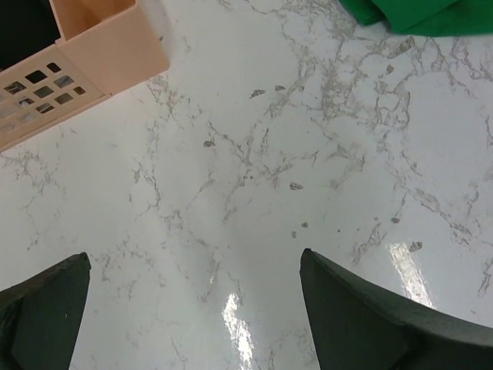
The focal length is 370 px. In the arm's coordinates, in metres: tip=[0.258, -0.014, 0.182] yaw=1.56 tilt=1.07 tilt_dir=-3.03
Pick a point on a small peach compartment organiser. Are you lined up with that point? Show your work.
Small peach compartment organiser: pixel (107, 50)
Where the gripper would land if lowered vertically: (241, 270)
Offset right in the picture ≈ -0.095 m
Offset up in the picture ≈ 0.176 m
Picture right, in the arm's axes = (cos(yaw), sin(yaw)) = (cos(1.56), sin(1.56)) = (0.011, 1.000)
Picture up, in the arm's axes = (-sin(yaw), cos(yaw)) = (-1.000, 0.011)
Move = offset right * picture right + offset up * picture up = -0.095 * (0.011, 1.000) + 0.176 * (-1.000, 0.011) = (-0.177, -0.093) m
Goal = tip + move = (0.258, -0.014) + (-0.177, -0.093) = (0.081, -0.107) m
Length of the move = sqrt((-0.177)^2 + (-0.093)^2) = 0.200 m
Lined up (within 0.02 m)? 0.200 >= 0.02, so no
